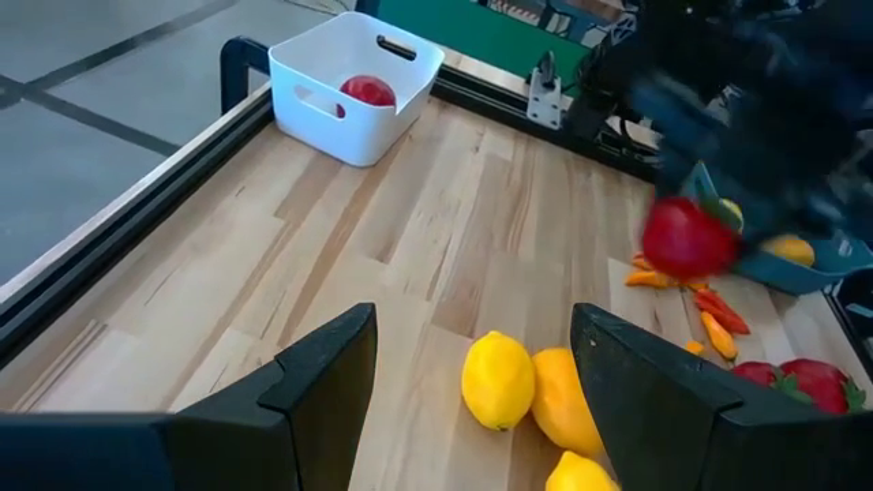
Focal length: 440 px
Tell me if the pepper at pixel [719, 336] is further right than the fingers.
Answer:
Yes
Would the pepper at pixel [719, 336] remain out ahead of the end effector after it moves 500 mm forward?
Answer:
No
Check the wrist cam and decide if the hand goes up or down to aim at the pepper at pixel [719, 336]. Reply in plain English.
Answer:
In the wrist camera frame, the gripper points at the pepper at pixel [719, 336] by going down.
